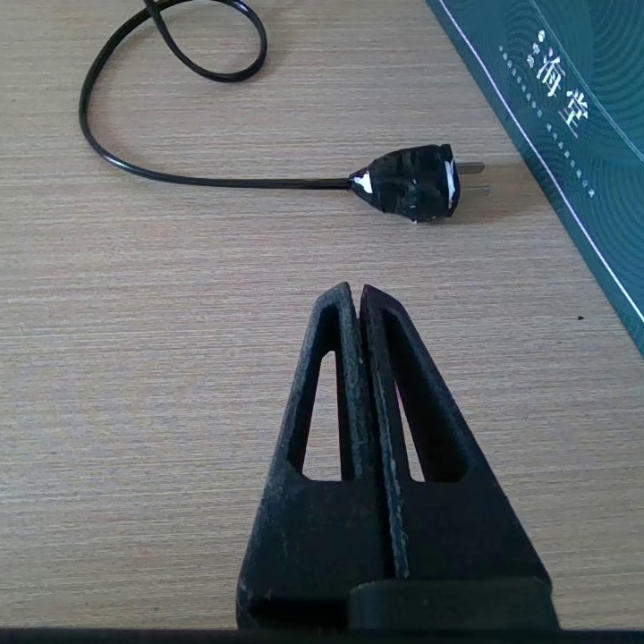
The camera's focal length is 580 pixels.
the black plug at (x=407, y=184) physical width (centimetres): 3.0
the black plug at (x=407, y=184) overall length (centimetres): 4.7
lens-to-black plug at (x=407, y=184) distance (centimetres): 25.4
